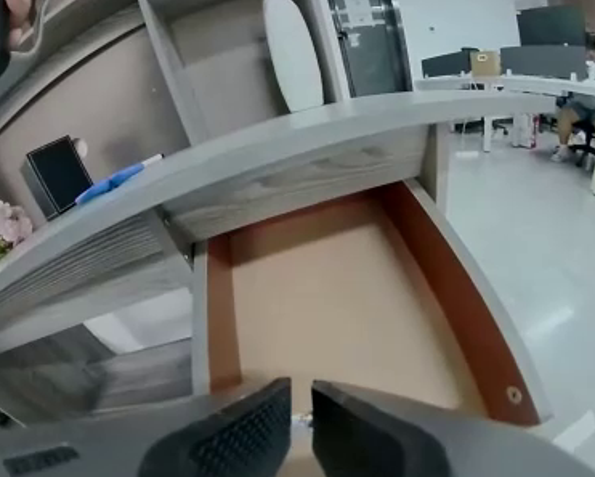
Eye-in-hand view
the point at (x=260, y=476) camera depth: 7.1 centimeters.
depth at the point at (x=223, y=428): 5.9 centimeters.
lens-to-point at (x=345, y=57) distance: 267.3 centimeters.
